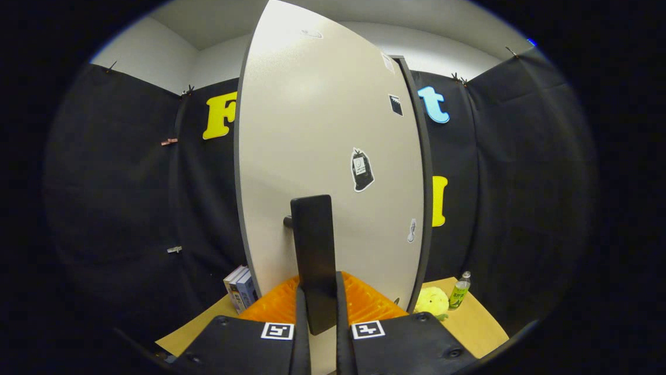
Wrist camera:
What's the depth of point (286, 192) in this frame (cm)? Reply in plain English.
The estimated depth of point (286, 192) from the camera is 13.1 cm.
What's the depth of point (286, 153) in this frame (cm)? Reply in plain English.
The estimated depth of point (286, 153) from the camera is 13.2 cm.
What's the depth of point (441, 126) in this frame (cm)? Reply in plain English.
The estimated depth of point (441, 126) from the camera is 80.9 cm.
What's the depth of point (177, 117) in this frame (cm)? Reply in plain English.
The estimated depth of point (177, 117) from the camera is 76.9 cm.
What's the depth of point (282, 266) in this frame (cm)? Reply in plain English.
The estimated depth of point (282, 266) from the camera is 12.5 cm.
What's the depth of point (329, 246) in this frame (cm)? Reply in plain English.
The estimated depth of point (329, 246) from the camera is 11.6 cm.
